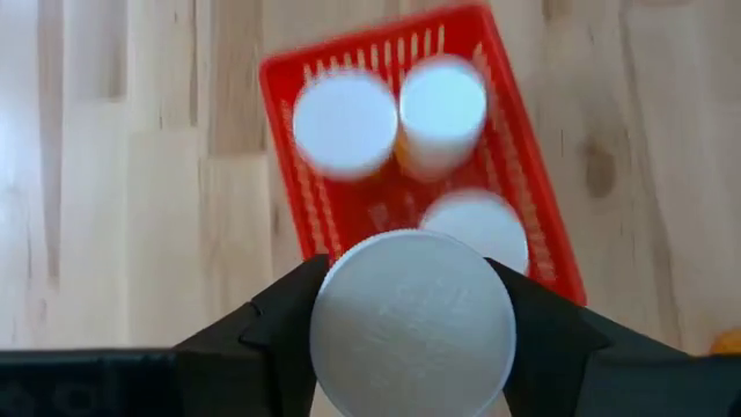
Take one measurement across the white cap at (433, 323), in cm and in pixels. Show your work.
Real span ≈ 4.2 cm
Edges: (310, 323), (515, 323)
Apparent span = 515 - 310 = 205 px
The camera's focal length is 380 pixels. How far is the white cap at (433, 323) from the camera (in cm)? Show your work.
Depth = focal length × real span / apparent span = 380 × 4.2 / 205 = 7.8 cm
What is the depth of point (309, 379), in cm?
8.4
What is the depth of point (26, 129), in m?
0.242
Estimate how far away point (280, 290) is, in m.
0.080
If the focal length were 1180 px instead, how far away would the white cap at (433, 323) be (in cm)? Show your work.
Depth = focal length × real span / apparent span = 1180 × 4.2 / 205 = 24.2 cm
